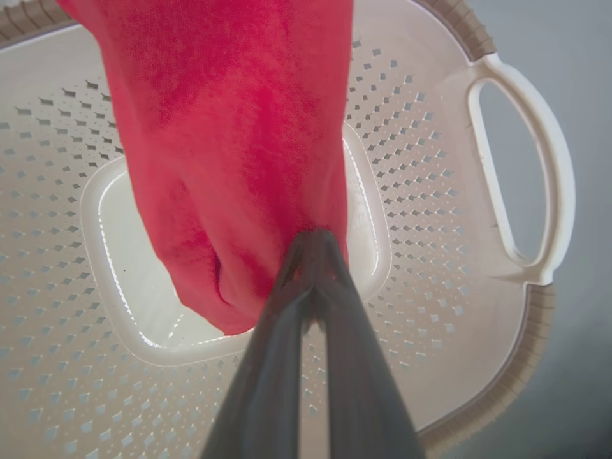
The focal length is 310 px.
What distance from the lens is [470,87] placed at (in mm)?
177

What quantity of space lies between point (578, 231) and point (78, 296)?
473 mm

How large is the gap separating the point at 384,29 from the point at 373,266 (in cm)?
20.5

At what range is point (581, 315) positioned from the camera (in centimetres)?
34.1

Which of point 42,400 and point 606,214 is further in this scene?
point 606,214

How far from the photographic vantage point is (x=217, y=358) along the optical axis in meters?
0.275

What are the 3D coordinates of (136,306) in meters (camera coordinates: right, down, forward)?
(-0.140, 0.064, 0.269)

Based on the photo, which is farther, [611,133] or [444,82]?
[611,133]

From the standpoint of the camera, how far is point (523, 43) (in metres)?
0.314

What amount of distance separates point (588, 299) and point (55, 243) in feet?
1.665

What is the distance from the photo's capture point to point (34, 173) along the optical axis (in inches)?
7.42

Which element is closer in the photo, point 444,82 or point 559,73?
point 444,82

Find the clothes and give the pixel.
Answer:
[233,127]

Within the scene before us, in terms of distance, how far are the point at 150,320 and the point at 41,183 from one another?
5.35 inches

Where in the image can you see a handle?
(554,190)

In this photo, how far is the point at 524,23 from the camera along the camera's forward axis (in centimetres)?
31.3

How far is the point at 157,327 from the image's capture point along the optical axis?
0.908 ft

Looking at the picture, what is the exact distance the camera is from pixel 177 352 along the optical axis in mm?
278

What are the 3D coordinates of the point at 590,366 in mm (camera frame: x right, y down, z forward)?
(332, 161, 348)
